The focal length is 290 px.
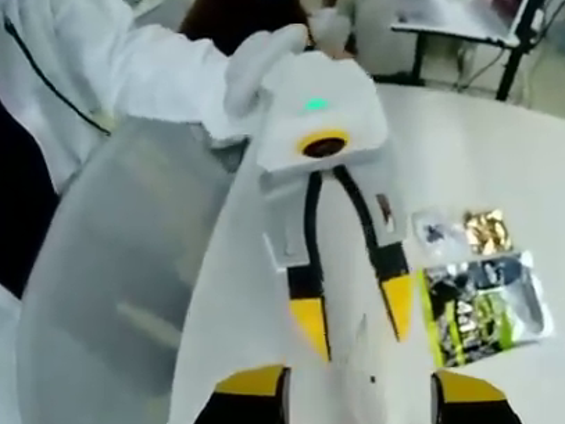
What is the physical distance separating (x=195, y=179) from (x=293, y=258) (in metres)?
0.26

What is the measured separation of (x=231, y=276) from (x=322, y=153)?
9.50 inches

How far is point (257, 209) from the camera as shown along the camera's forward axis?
0.40m

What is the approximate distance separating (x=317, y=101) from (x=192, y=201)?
0.31 meters

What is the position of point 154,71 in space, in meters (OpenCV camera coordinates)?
(-0.132, -0.134, 0.243)

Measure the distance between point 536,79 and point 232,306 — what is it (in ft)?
9.32

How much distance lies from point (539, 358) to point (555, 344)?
0.104 ft

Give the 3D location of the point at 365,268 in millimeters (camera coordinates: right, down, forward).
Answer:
(93, 63, 316)

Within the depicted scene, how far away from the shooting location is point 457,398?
67 mm

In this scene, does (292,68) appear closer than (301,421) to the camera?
Yes

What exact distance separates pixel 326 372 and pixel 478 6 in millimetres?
861

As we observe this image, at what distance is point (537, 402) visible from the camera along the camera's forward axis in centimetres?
17.1

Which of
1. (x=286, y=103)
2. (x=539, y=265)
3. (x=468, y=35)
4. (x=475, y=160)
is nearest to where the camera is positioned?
(x=286, y=103)

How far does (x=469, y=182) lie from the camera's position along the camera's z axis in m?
0.35

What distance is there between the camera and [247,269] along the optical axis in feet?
1.14

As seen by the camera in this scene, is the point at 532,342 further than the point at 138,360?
No

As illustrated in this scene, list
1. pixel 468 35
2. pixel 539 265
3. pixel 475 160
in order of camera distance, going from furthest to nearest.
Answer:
pixel 468 35, pixel 475 160, pixel 539 265

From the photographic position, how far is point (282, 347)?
0.938 feet

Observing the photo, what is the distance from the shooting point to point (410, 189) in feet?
1.20

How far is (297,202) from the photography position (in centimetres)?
19.1

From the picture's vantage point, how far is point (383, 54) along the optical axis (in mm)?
1530

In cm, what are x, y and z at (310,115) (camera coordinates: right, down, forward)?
(1.1, -4.3, 12.6)

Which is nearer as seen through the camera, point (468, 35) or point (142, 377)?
point (142, 377)
